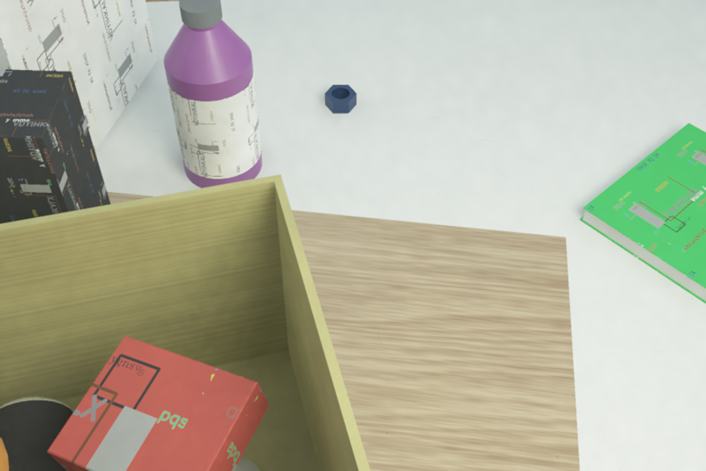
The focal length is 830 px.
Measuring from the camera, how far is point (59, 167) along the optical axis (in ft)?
1.702

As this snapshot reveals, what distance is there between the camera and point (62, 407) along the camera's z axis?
51.1cm

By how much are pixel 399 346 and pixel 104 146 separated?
330mm

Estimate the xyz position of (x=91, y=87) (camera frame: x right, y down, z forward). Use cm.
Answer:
(-22.1, -12.5, 70.2)

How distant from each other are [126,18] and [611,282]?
0.472 meters

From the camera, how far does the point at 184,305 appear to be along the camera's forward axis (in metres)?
0.522

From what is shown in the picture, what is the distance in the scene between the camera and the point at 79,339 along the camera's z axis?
0.520 metres

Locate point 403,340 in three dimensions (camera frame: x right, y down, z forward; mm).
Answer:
(36, 76, 599)

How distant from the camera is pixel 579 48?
2.760 feet

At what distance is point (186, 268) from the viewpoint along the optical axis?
49.8 cm

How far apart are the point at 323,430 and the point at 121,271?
149 millimetres

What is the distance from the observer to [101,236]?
46.0cm

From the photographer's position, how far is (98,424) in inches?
17.22

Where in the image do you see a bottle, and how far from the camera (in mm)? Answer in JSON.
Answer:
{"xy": [213, 98], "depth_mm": 627}

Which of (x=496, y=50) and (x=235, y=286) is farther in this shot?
(x=496, y=50)

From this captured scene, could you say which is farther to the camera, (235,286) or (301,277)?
(235,286)

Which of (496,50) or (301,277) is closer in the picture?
(301,277)

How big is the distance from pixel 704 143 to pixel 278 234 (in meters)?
0.426
